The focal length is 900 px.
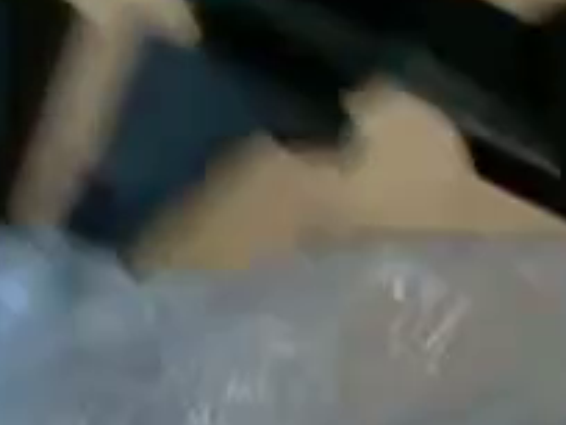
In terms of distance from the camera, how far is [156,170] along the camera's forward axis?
162mm

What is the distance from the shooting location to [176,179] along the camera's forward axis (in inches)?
6.33

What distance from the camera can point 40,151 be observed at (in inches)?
6.44

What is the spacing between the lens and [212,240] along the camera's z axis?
293 mm
